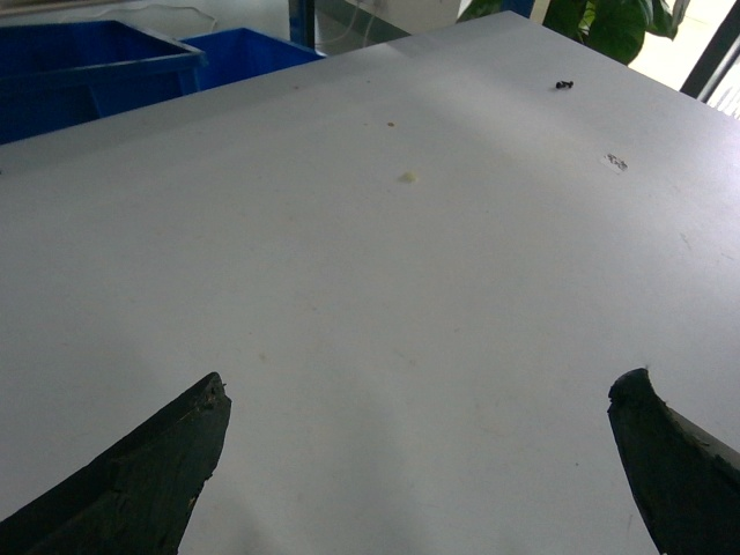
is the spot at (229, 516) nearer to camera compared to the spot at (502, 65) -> yes
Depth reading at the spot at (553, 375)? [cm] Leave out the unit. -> 21.0
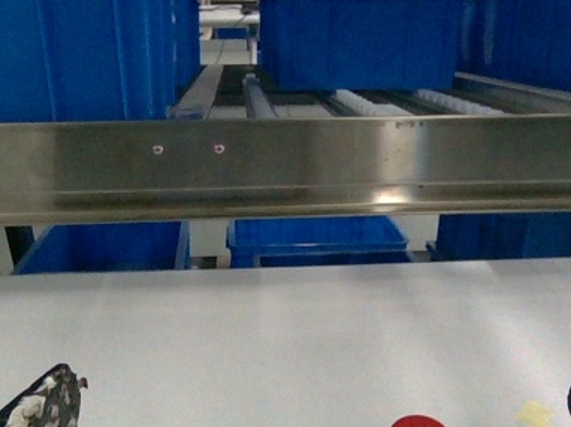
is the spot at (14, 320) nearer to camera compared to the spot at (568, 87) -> yes
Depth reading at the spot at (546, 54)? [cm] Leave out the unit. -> 91.6
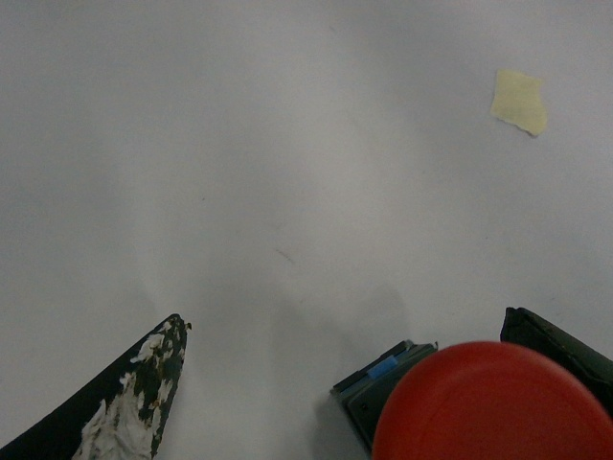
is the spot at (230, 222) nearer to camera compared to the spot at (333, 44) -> yes
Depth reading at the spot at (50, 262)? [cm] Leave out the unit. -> 13.2
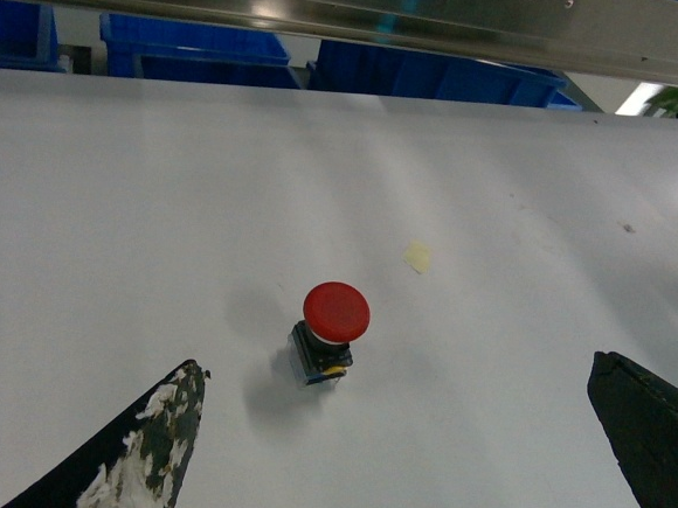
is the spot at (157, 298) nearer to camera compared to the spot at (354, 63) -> yes
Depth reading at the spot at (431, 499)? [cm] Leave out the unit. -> 28.3
